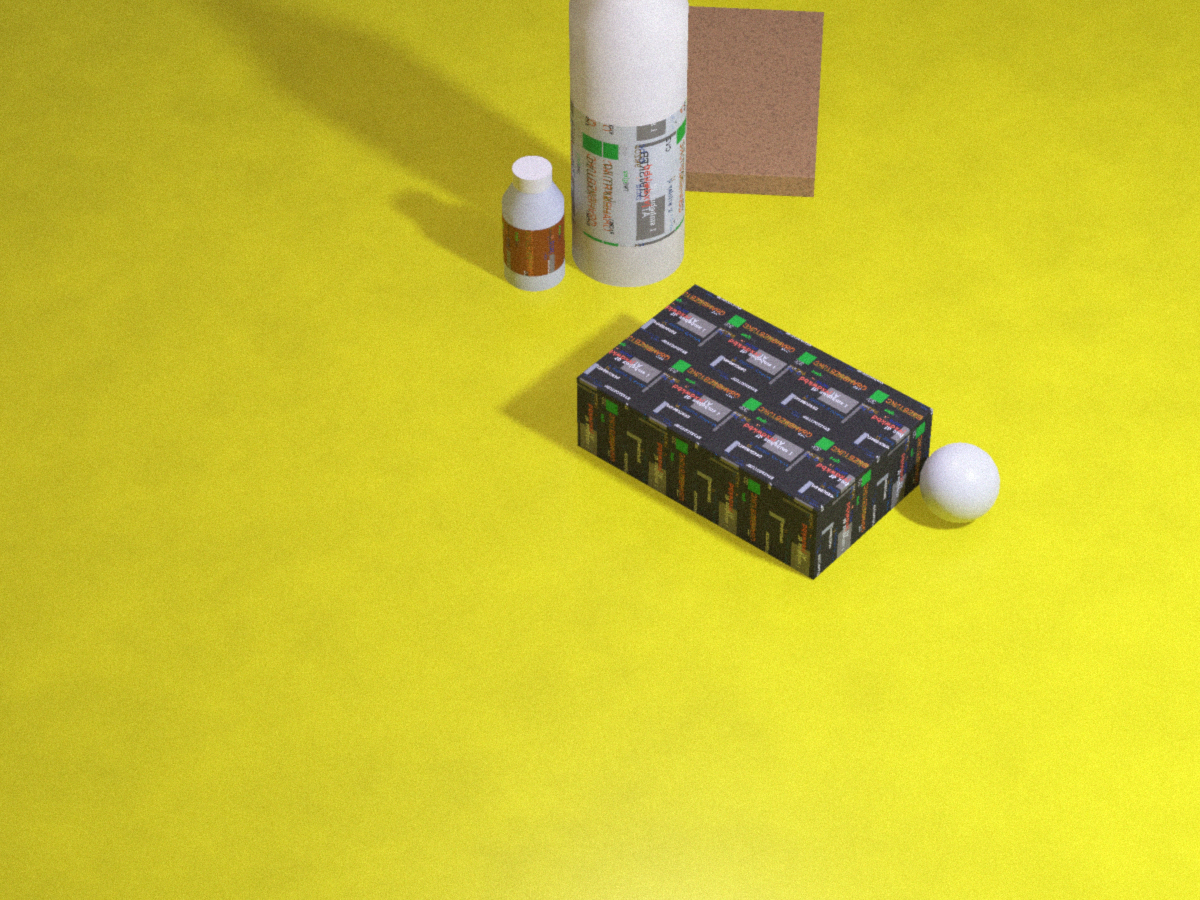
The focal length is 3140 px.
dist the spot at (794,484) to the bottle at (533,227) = 0.3 m
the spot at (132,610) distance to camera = 2.2 m
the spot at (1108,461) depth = 2.3 m
